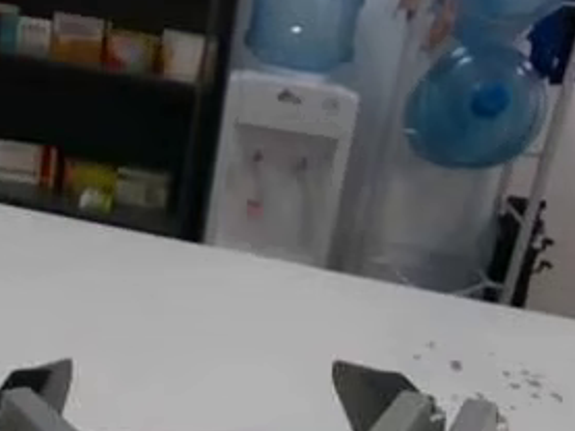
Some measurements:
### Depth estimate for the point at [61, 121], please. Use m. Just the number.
1.93

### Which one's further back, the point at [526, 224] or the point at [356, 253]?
point at [356, 253]

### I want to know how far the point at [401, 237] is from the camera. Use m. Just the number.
2.04

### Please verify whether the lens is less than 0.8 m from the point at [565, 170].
No.

